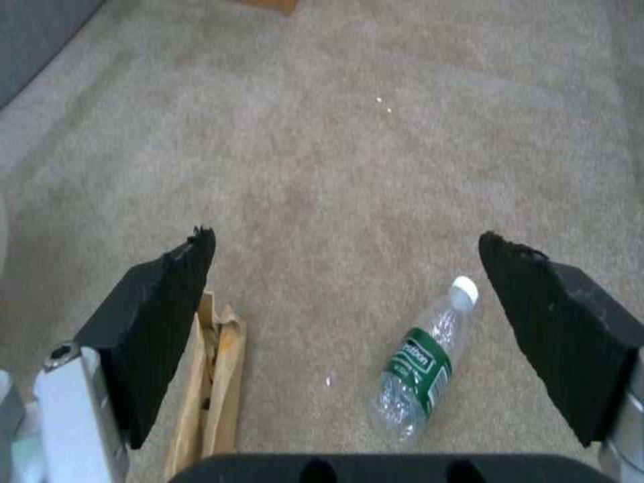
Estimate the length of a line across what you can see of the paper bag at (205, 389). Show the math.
True size ≈ 5.8 cm
Edges: (187, 386), (239, 397)
Apparent size = √((239 - 187)² + (397 - 386)²) = 53 px
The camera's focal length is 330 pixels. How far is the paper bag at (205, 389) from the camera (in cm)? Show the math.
Distance from the camera = focal length × true size / apparent size = 330 × 5.8 / 53 = 36.1 cm
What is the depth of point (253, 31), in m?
0.735
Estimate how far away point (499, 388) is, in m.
0.391
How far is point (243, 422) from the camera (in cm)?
38.1
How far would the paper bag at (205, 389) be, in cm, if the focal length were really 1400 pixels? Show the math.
Distance from the camera = focal length × true size / apparent size = 1400 × 5.8 / 53 = 153.2 cm
